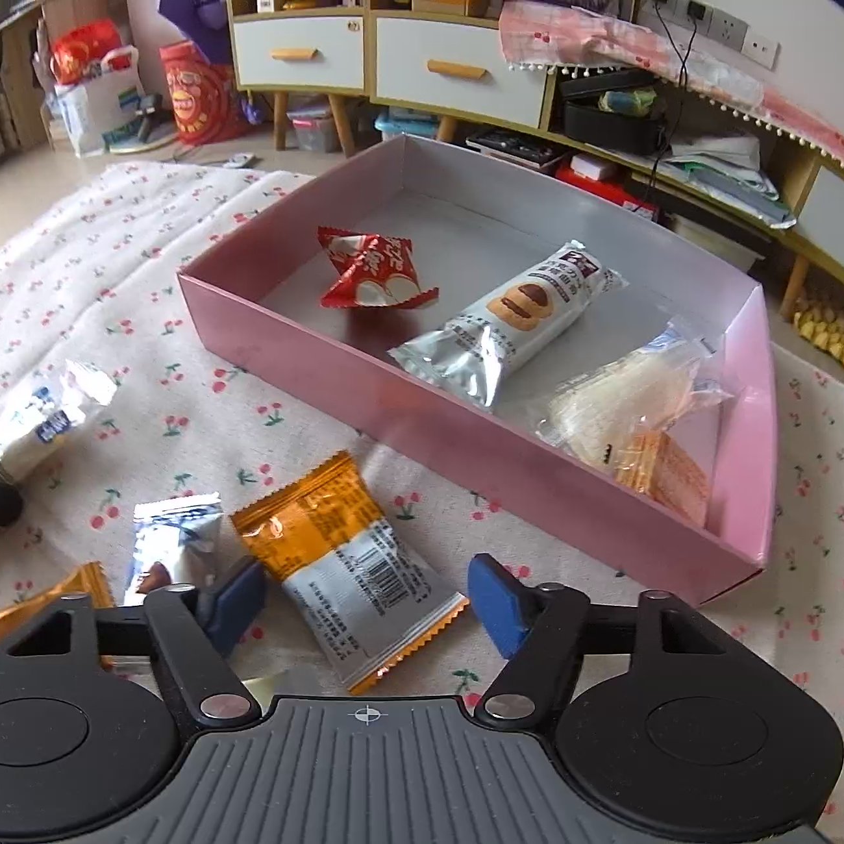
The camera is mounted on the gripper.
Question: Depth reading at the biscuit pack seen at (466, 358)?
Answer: I'd estimate 19.0 cm.

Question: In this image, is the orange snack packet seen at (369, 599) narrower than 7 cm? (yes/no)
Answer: yes

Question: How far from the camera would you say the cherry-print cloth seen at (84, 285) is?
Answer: It's roughly 26.0 cm from the lens.

